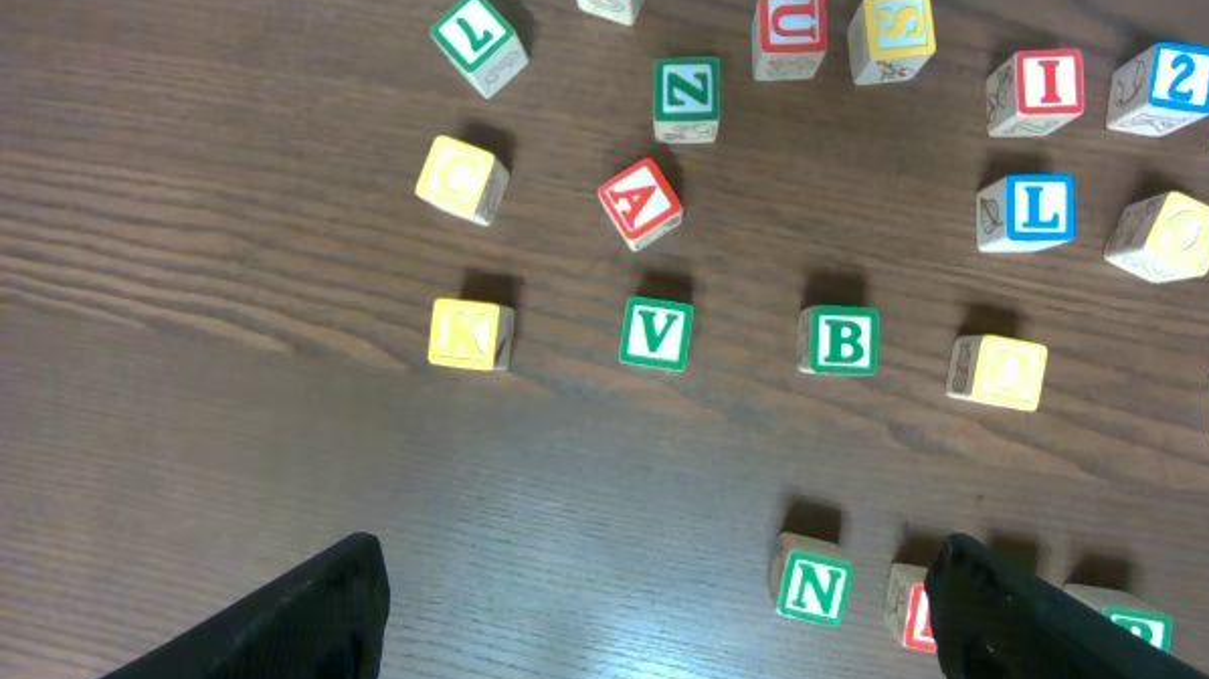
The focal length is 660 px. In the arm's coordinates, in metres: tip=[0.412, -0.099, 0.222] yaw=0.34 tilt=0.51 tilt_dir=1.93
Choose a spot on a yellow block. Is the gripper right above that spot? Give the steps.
Yellow block: pixel (466, 320)
Where the gripper would land: (652, 435)
Gap right in the image ~ -0.084 m
Gap up in the image ~ 0.053 m
Image right, in the arm's axes = (cos(yaw), sin(yaw)) = (cos(0.34), sin(0.34)) = (0.943, 0.333)
Image up, in the arm's axes = (-sin(yaw), cos(yaw)) = (-0.333, 0.943)
Move = gap right * image right + gap up * image up = -0.084 * (0.943, 0.333) + 0.053 * (-0.333, 0.943) = (-0.097, 0.022) m
Goal = tip + move = (0.412, -0.099) + (-0.097, 0.022) = (0.315, -0.077) m
Length of the move = sqrt((-0.097)**2 + 0.022**2) = 0.099 m
Lined up (within 0.02 m)? 0.099 >= 0.02, so no
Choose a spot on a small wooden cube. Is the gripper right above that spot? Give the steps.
Small wooden cube: pixel (1036, 81)
Where the gripper would land: (652, 435)
Gap right in the image ~ 0.170 m
Gap up in the image ~ 0.163 m
Image right, in the arm's axes = (cos(yaw), sin(yaw)) = (cos(0.34), sin(0.34)) = (0.943, 0.333)
Image up, in the arm's axes = (-sin(yaw), cos(yaw)) = (-0.333, 0.943)
Move = gap right * image right + gap up * image up = 0.170 * (0.943, 0.333) + 0.163 * (-0.333, 0.943) = (0.106, 0.210) m
Goal = tip + move = (0.412, -0.099) + (0.106, 0.210) = (0.518, 0.111) m
Length of the move = sqrt(0.106**2 + 0.210**2) = 0.235 m
Lined up (within 0.02 m)? 0.235 >= 0.02, so no
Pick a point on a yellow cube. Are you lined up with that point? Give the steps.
Yellow cube: pixel (999, 364)
Where the gripper would land: (652, 435)
Gap right in the image ~ 0.153 m
Gap up in the image ~ 0.036 m
Image right, in the arm's axes = (cos(yaw), sin(yaw)) = (cos(0.34), sin(0.34)) = (0.943, 0.333)
Image up, in the arm's axes = (-sin(yaw), cos(yaw)) = (-0.333, 0.943)
Move = gap right * image right + gap up * image up = 0.153 * (0.943, 0.333) + 0.036 * (-0.333, 0.943) = (0.132, 0.085) m
Goal = tip + move = (0.412, -0.099) + (0.132, 0.085) = (0.544, -0.014) m
Length of the move = sqrt(0.132**2 + 0.085**2) = 0.157 m
Lined up (within 0.02 m)? 0.157 >= 0.02, so no
